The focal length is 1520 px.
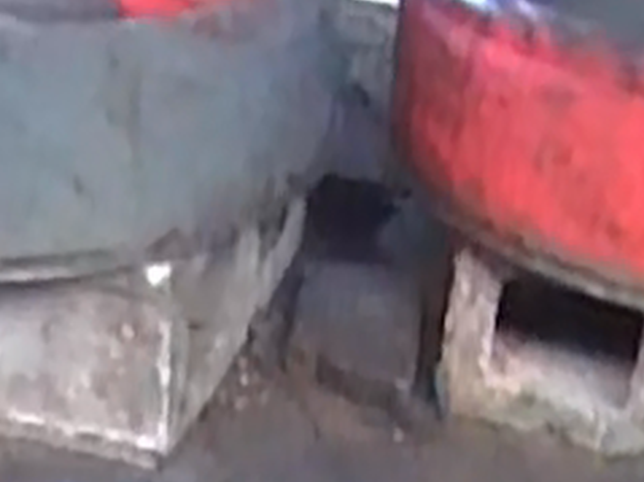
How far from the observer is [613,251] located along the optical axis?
1120mm

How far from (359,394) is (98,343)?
0.22 meters

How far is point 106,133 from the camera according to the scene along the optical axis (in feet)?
3.42

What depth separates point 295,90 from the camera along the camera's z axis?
1.16 metres

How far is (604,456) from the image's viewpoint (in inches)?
48.27

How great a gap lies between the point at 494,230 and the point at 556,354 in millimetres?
191

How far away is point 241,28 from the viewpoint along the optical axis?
1093 millimetres

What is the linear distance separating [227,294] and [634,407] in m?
0.35

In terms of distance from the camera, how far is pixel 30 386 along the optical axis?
119.5cm

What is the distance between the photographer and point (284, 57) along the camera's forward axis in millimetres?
1137

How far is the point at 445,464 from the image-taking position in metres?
1.21

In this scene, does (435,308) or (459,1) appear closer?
(459,1)

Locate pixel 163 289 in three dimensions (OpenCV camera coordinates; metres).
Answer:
(-0.117, 0.035, 1.135)

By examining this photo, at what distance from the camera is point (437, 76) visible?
1.13 metres

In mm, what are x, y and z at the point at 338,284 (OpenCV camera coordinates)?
(15, 38, 1350)

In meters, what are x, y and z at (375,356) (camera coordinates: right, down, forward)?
(0.044, 0.094, 1.249)

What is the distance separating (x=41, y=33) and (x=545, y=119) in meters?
0.36

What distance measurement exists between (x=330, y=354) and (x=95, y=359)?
204 millimetres

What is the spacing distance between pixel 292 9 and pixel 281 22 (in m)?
0.01

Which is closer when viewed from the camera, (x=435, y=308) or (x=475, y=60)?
(x=475, y=60)
